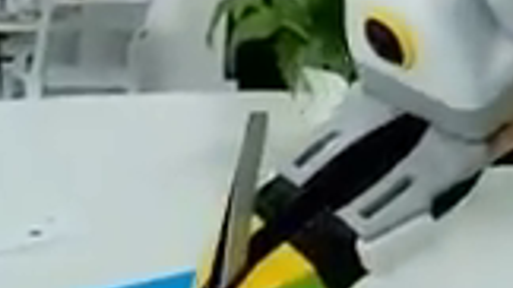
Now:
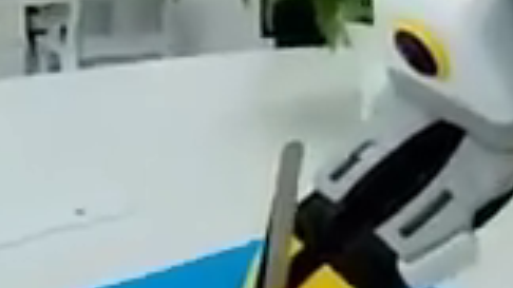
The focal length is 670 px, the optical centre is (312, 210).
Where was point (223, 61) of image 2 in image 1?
[184, 99]
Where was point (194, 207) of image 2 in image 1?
[149, 235]
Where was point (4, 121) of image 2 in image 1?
out of view
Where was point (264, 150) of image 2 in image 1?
[220, 186]
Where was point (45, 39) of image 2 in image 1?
[12, 66]
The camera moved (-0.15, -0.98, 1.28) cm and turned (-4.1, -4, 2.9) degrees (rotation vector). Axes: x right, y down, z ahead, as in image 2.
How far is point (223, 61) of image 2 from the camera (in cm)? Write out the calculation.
In image 1: (184, 99)
Lens distortion: small
Corrected for the turn = (184, 99) rotated by (4.1, 4, -2.9) degrees = (224, 56)
Shift in y = 56 - 61 = -5 px, too small to triangulate
Depth ≈ 122.2 cm
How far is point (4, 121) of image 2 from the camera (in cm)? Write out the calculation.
In image 1: out of view, so can't triangulate
Depth ≈ 75.3 cm
